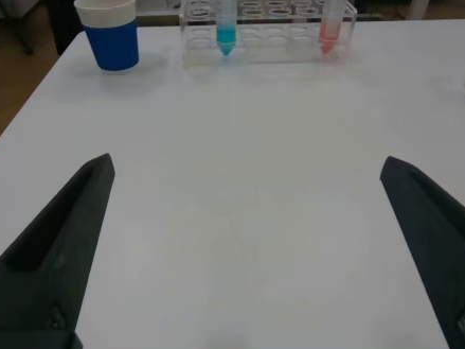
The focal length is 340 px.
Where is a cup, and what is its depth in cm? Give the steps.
Position in the image: (105, 7)
Endpoints: (85, 32), (135, 29)
Size in the image = √((135 − 85)² + (32 − 29)²) = 50 px
Physical size ≈ 6.4 cm
Depth = focal length × physical size / size in the image = 340 × 6.4 / 50 = 43.5 cm
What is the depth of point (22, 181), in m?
0.328
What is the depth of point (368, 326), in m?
0.223
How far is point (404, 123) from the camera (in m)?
0.386
